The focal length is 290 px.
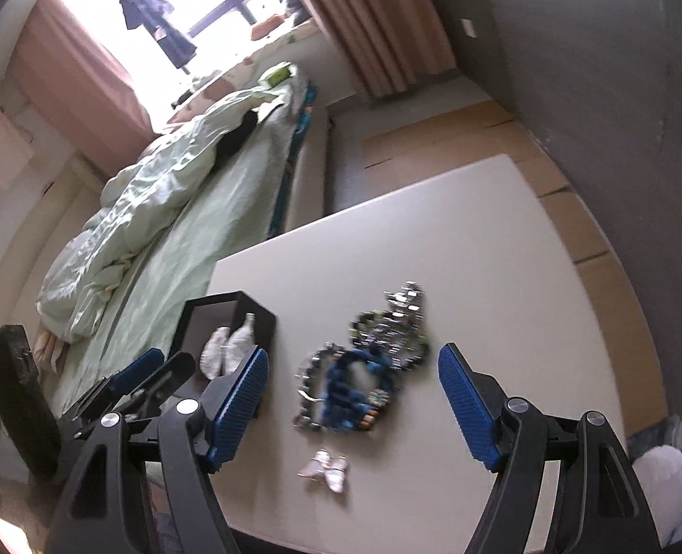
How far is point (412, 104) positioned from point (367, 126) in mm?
281

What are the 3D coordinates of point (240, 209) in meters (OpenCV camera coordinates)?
(-0.206, -0.137, 0.565)

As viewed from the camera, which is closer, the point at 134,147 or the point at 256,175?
the point at 256,175

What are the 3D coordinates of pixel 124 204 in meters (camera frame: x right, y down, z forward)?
(-0.959, -0.315, 1.000)

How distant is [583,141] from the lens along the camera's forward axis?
50.0 cm

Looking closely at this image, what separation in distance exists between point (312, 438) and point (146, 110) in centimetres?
211.4

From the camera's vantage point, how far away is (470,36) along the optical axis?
0.855m

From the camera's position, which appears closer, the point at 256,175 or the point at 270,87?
the point at 256,175

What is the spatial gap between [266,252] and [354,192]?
812mm

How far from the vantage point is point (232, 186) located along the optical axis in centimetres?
62.3

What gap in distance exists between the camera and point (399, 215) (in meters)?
0.309

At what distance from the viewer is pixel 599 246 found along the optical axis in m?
0.537

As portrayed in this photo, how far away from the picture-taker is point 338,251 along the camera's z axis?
32.7 centimetres

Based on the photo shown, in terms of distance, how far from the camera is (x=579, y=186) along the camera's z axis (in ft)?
2.017

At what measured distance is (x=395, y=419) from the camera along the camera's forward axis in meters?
0.201

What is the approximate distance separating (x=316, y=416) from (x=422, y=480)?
0.106 metres

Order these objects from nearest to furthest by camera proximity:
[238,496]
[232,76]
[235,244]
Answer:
[238,496]
[235,244]
[232,76]

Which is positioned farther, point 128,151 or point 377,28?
point 128,151

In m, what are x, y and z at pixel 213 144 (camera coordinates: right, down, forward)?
(-0.363, -0.371, 0.711)

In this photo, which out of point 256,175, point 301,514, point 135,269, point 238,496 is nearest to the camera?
point 301,514

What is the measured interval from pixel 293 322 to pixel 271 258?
0.113 m

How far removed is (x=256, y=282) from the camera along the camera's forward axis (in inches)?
14.55

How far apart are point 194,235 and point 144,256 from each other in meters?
0.266
